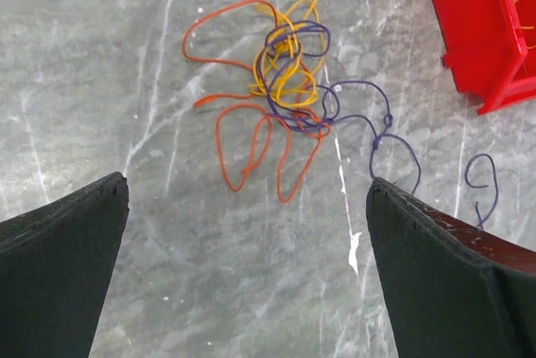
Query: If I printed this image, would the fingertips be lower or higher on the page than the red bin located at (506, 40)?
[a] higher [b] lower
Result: b
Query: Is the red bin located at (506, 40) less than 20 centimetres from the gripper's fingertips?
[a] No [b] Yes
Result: a
